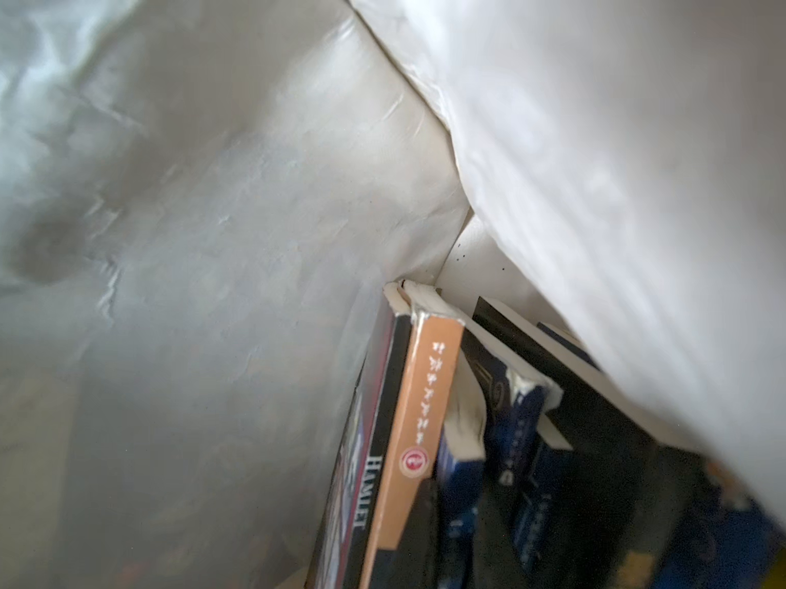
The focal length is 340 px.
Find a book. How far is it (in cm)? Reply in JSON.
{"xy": [458, 485], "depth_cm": 7.6}
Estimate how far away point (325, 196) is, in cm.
13.1
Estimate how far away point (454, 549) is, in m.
0.079
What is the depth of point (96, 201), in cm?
9.2
